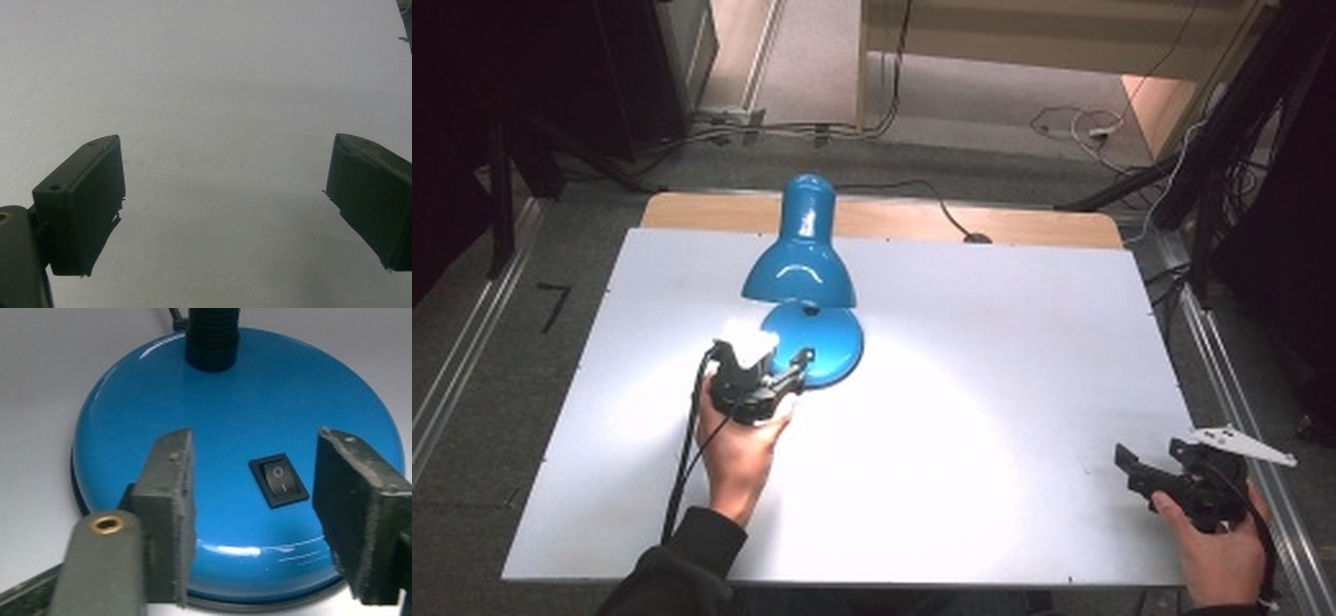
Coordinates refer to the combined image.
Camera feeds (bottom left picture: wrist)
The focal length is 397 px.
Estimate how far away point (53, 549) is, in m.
0.148
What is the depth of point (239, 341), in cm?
19.6
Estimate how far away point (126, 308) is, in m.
0.254
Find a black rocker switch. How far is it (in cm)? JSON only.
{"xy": [279, 483], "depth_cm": 14.3}
